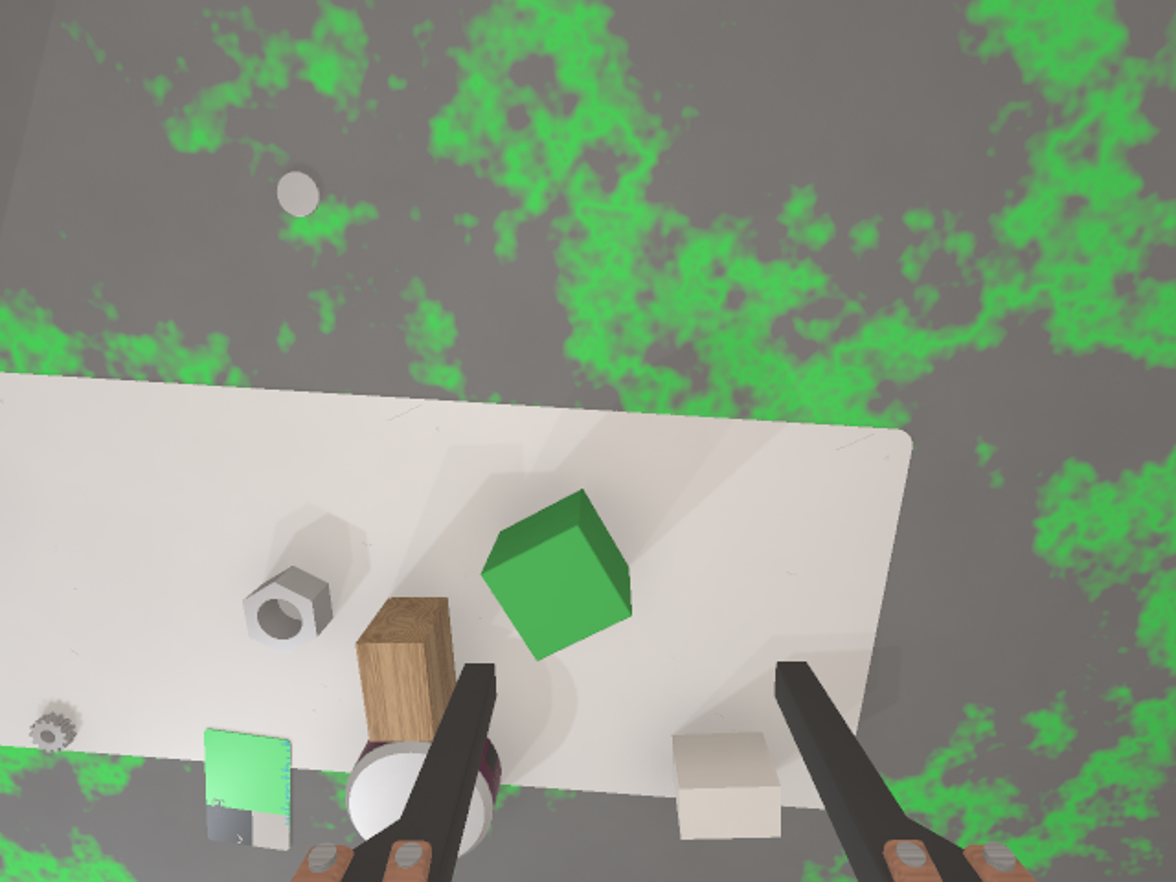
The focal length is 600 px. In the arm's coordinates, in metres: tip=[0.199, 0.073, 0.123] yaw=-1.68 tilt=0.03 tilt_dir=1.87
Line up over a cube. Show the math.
Cube: at (559, 576)
Going straight down, the gripper lands at: (623, 486)
Gap right in the picture ≈ -0.031 m
Gap up in the picture ≈ -0.027 m
Picture right, in the arm's axes = (cos(yaw), sin(yaw)) = (cos(-1.68), sin(-1.68)) = (-0.109, -0.994)
Picture up, in the arm's axes = (-sin(yaw), cos(yaw)) = (0.994, -0.109)
Move = gap right × picture right + gap up × picture up = -0.031 × (-0.109, -0.994) + (-0.027) × (0.994, -0.109) = (-0.023, 0.034) m
New position = tip + move = (0.199, 0.073) + (-0.023, 0.034) = (0.176, 0.107) m
Distance to move = √((-0.023)² + 0.034²) = 0.041 m
Lined up before moving (within 0.02 m)? 0.041 ≥ 0.02, so no
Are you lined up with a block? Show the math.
Block: at (407, 669)
Going straight down, the gripper lands at: (623, 486)
Gap right in the picture ≈ -0.110 m
Gap up in the picture ≈ -0.081 m
Picture right, in the arm's axes = (cos(yaw), sin(yaw)) = (cos(-1.68), sin(-1.68)) = (-0.109, -0.994)
Picture up, in the arm's axes = (-sin(yaw), cos(yaw)) = (0.994, -0.109)
Move = gap right × picture right + gap up × picture up = -0.110 × (-0.109, -0.994) + (-0.081) × (0.994, -0.109) = (-0.069, 0.118) m
New position = tip + move = (0.199, 0.073) + (-0.069, 0.118) = (0.130, 0.191) m
Distance to move = √((-0.069)² + 0.118²) = 0.137 m
Lined up (within 0.02 m)? 0.137 ≥ 0.02, so no
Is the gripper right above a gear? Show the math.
Gear: at (52, 732)
Going straight down, the gripper lands at: (623, 486)
Gap right in the picture ≈ -0.349 m
Gap up in the picture ≈ -0.156 m
Picture right, in the arm's axes = (cos(yaw), sin(yaw)) = (cos(-1.68), sin(-1.68)) = (-0.109, -0.994)
Picture up, in the arm's axes = (-sin(yaw), cos(yaw)) = (0.994, -0.109)
Move = gap right × picture right + gap up × picture up = -0.349 × (-0.109, -0.994) + (-0.156) × (0.994, -0.109) = (-0.117, 0.364) m
New position = tip + move = (0.199, 0.073) + (-0.117, 0.364) = (0.082, 0.437) m
Distance to move = √((-0.117)² + 0.364²) = 0.382 m
Lined up (within 0.02 m)? 0.382 ≥ 0.02, so no
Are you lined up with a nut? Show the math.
Nut: at (278, 621)
Going straight down, the gripper lands at: (623, 486)
Gap right in the picture ≈ -0.197 m
Gap up in the picture ≈ -0.079 m
Picture right, in the arm's axes = (cos(yaw), sin(yaw)) = (cos(-1.68), sin(-1.68)) = (-0.109, -0.994)
Picture up, in the arm's axes = (-sin(yaw), cos(yaw)) = (0.994, -0.109)
Move = gap right × picture right + gap up × picture up = -0.197 × (-0.109, -0.994) + (-0.079) × (0.994, -0.109) = (-0.057, 0.204) m
New position = tip + move = (0.199, 0.073) + (-0.057, 0.204) = (0.142, 0.277) m
Distance to move = √((-0.057)² + 0.204²) = 0.212 m
Lined up (within 0.02 m)? 0.212 ≥ 0.02, so no
